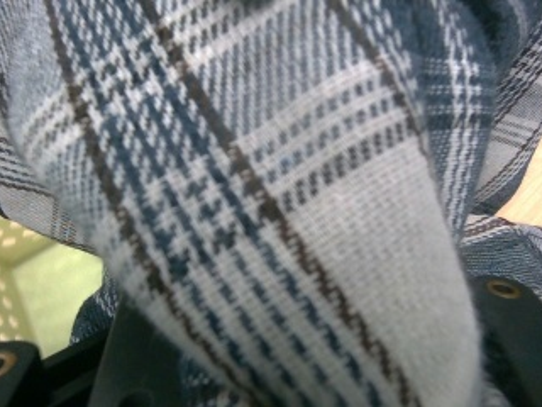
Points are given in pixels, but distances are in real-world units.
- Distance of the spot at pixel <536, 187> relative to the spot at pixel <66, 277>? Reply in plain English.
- approx 18.0 inches
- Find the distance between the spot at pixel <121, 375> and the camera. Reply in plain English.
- 2.4 inches from the camera.
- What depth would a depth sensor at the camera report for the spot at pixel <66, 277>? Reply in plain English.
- Maybe 13.7 inches.
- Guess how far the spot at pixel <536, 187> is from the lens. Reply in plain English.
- Around 13.8 inches.
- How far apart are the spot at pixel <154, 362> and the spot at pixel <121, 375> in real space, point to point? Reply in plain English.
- It comes to 0.2 inches.
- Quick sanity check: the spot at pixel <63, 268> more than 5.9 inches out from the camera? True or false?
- True
